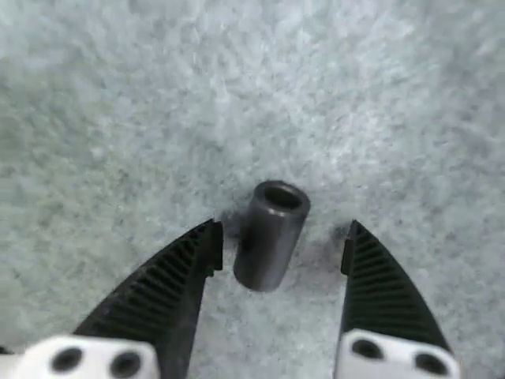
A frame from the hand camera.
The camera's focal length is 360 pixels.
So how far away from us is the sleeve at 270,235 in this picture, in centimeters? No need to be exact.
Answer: Its depth is about 10 centimeters.
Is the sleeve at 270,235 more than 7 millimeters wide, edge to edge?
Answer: Yes
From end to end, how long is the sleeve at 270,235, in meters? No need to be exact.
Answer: Roughly 0.04 meters at its longest.
